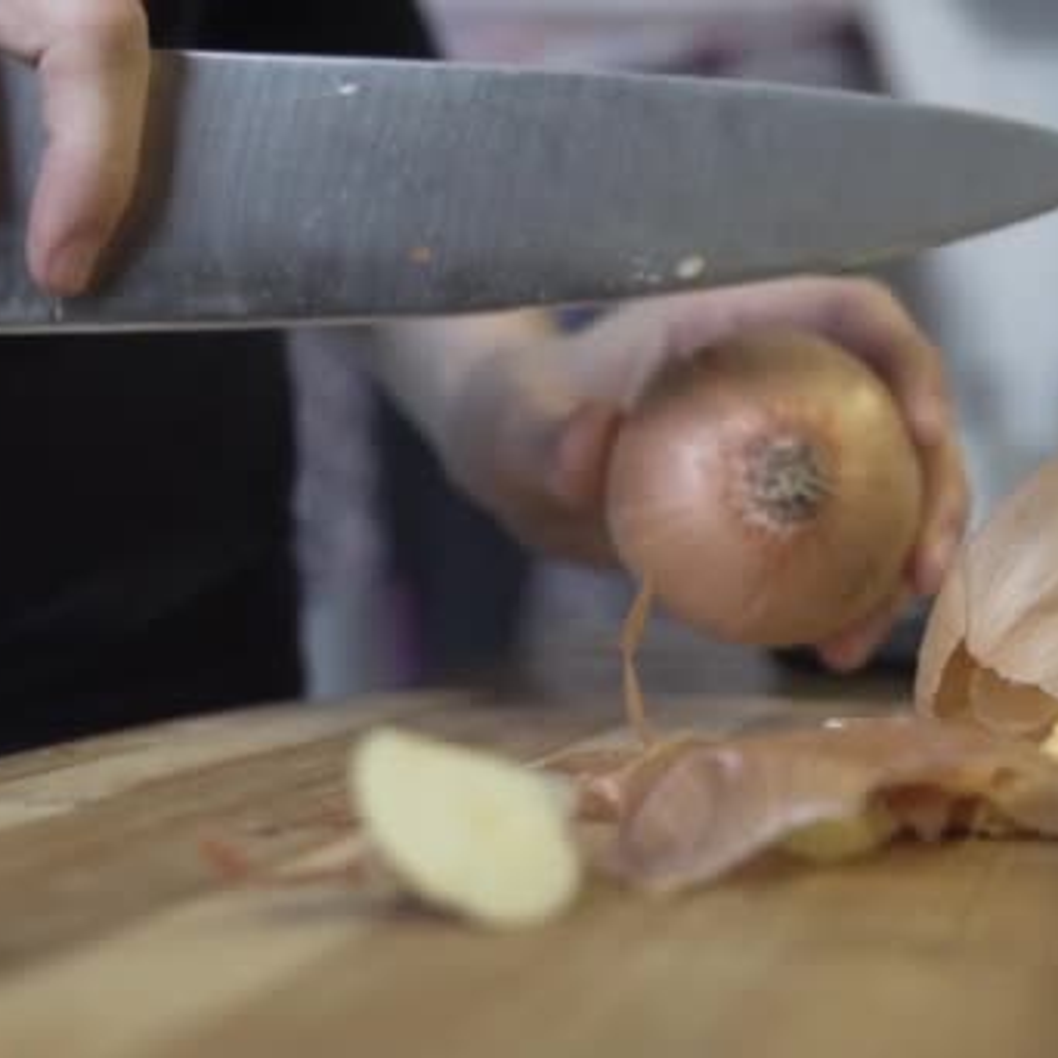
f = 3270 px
**Estimate the camera's range to point x=555, y=165. (in centimetres) Tell me briefly.**
About 69.6 centimeters.

**the depth at the onion peel @ x=846, y=784 (centimetres)? Tell me briefly.**
The depth is 55.5 centimeters.

**What is the distance between the onion peel @ x=846, y=784 and the brown onion @ x=765, y=490, measured point to point (centimetres)? Tell me briefly.**
approx 17.1 centimeters

